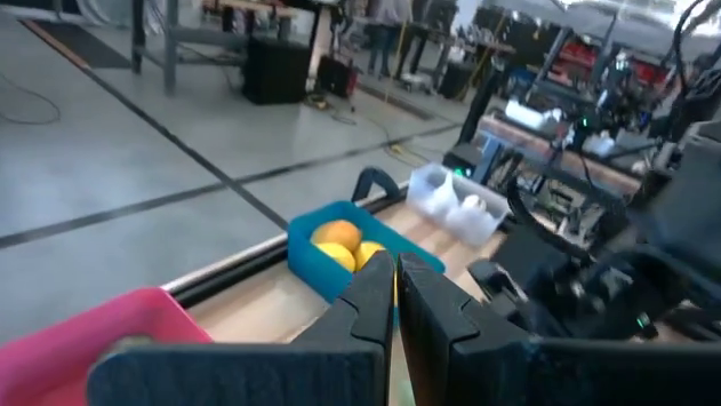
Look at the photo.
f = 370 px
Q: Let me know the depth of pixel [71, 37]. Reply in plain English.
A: From the look of it, pixel [71, 37] is 3.81 m from the camera.
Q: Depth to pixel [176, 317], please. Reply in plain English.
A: The z-distance from the camera to pixel [176, 317] is 0.32 m.
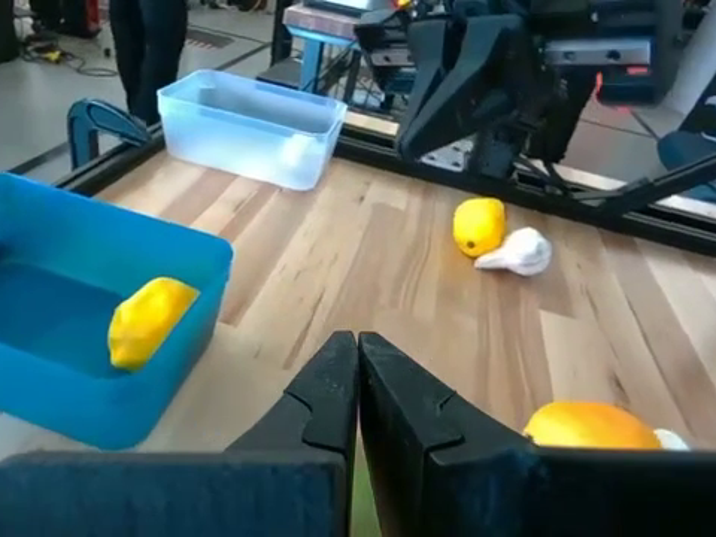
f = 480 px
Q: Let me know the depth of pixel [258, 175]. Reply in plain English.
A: From the look of it, pixel [258, 175] is 0.50 m from the camera.
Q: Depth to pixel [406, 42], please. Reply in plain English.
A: The z-distance from the camera to pixel [406, 42] is 0.31 m.
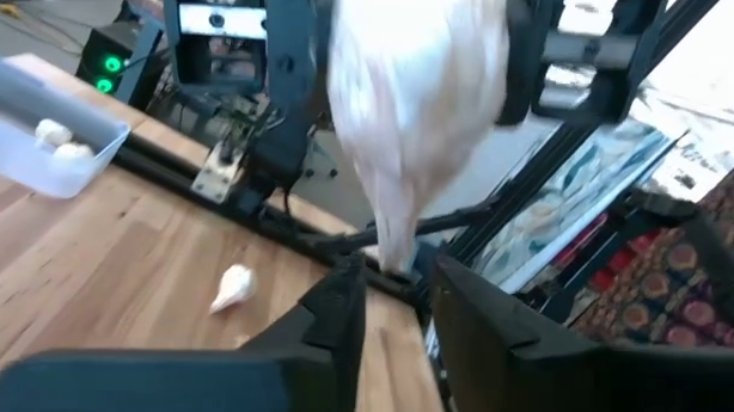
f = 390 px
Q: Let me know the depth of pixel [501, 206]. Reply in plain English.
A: From the look of it, pixel [501, 206] is 0.63 m from the camera.
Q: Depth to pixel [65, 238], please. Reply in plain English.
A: The z-distance from the camera to pixel [65, 238] is 0.40 m.
